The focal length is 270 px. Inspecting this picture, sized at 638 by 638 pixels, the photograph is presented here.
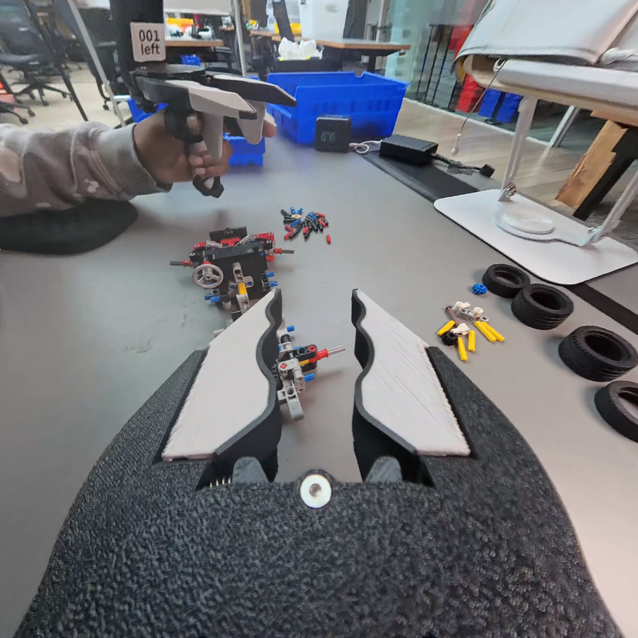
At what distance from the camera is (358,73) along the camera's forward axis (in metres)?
4.09

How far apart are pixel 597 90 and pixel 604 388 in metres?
0.26

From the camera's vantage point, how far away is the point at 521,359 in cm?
22.9

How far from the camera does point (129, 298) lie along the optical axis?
0.885 ft

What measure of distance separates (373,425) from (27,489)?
0.719ft

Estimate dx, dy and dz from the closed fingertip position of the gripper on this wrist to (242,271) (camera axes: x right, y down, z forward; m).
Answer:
(-0.070, -0.029, 0.092)

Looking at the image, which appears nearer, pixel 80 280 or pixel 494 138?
pixel 80 280

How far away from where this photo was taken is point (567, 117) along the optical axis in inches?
111.71

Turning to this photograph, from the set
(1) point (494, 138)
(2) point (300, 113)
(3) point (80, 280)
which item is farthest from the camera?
(1) point (494, 138)

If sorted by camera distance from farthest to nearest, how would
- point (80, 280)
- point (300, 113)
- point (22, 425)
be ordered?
point (300, 113) > point (80, 280) > point (22, 425)

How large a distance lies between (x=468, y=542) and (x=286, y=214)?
1.300 ft

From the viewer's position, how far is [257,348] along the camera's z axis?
9.4 cm

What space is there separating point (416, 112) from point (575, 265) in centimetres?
497.6

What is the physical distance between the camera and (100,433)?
181 mm

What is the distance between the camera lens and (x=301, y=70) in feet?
6.95

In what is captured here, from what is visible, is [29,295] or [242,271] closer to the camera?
[242,271]

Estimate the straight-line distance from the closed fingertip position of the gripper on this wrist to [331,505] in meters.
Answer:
0.11

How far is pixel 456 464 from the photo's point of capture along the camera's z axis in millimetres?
60

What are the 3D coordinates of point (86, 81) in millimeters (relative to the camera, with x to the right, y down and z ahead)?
(-3436, -3515, 3957)

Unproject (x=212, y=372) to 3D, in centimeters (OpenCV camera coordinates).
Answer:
(-3.3, 1.7, 8.4)

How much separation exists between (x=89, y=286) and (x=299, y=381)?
0.839ft

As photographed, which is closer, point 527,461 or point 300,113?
point 527,461

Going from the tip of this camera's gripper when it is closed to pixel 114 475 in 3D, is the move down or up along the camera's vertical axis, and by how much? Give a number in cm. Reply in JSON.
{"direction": "down", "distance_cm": 4.8}

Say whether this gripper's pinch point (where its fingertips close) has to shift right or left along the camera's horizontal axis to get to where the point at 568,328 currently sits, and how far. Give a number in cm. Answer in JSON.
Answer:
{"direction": "right", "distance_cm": 23.7}

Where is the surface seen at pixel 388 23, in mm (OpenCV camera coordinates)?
(1227, -5209, 4718)

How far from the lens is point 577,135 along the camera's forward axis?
3295 millimetres

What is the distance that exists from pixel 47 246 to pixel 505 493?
0.45 meters
